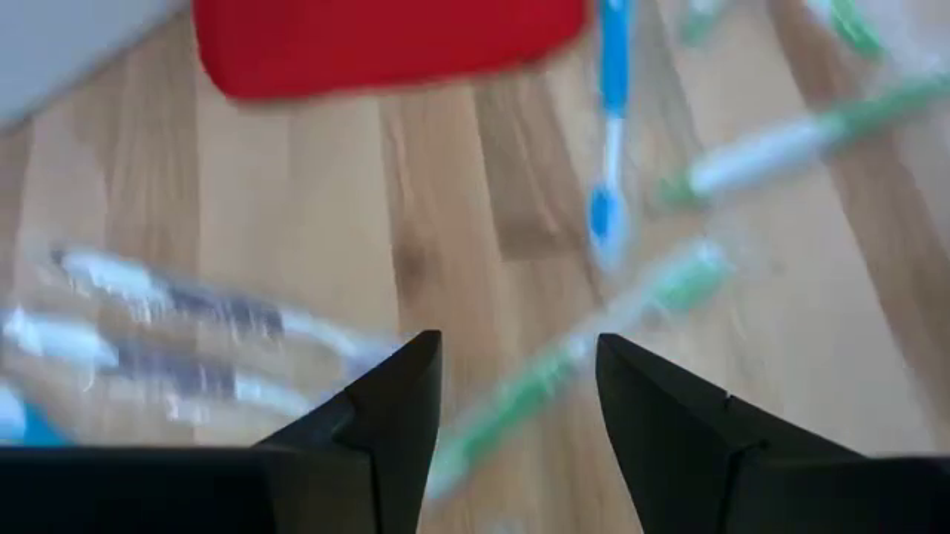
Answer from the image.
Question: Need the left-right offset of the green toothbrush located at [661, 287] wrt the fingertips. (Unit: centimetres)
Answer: 5.7 cm to the right.

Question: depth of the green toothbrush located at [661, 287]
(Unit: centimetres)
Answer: 17.4 cm.

